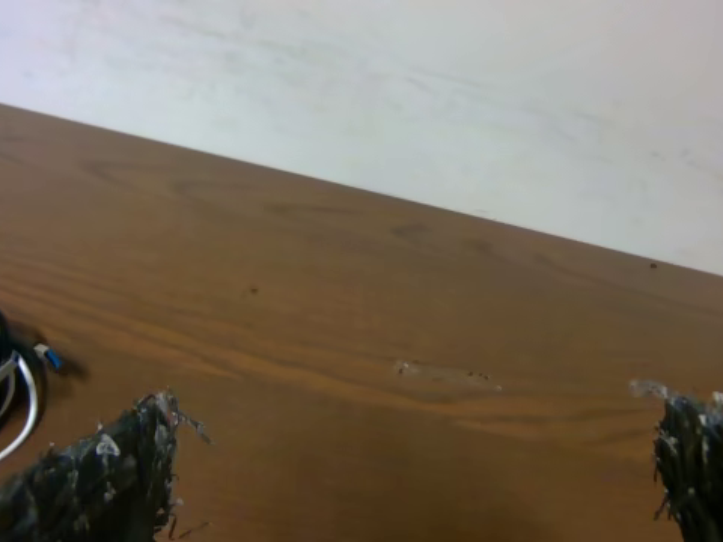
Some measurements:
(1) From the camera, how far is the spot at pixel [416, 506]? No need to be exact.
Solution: 27cm
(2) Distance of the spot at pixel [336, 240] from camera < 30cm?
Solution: No
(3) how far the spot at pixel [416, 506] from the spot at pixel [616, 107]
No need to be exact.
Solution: 48cm
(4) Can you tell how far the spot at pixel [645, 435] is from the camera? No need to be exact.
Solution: 34cm
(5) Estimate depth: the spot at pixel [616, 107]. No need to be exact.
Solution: 53cm
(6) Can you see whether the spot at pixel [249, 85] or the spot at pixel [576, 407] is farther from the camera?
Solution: The spot at pixel [249, 85]
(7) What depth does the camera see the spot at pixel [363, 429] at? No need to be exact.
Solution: 31cm
